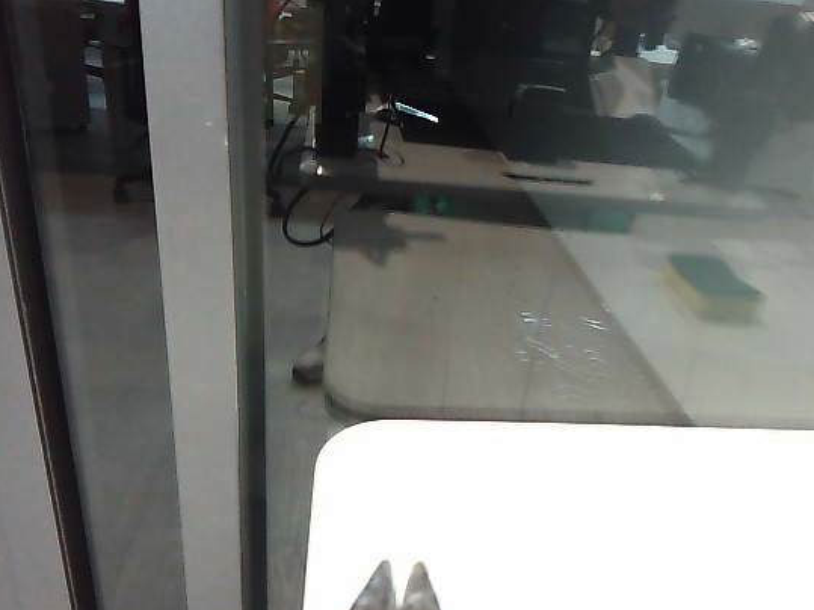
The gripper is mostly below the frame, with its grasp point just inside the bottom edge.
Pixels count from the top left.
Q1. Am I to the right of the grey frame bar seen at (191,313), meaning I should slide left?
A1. yes

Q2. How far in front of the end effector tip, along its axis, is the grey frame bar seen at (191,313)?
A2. around 24.9cm

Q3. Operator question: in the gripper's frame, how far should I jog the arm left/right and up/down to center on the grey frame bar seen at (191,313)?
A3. left: 13.8cm, down: 9.5cm

